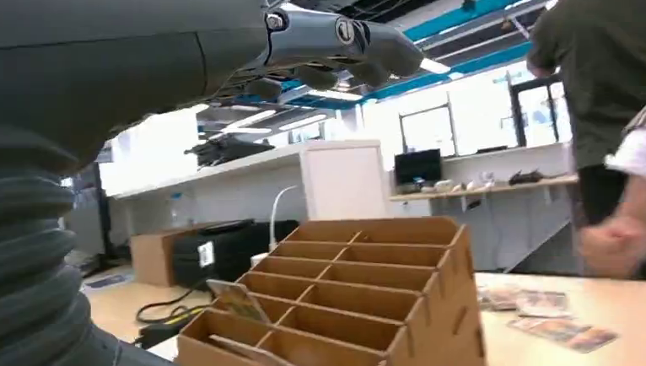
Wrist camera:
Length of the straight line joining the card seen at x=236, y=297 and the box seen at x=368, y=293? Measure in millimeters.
Around 105 mm.
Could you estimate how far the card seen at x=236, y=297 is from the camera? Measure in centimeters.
It's roughly 28.8 cm from the lens.
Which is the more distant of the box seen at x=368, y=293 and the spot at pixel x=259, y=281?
The spot at pixel x=259, y=281, I'd say.
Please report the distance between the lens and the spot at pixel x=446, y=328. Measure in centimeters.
That's 23.6 cm.
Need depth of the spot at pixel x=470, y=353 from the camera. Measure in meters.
The depth is 0.254 m.
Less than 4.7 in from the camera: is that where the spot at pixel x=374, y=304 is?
no
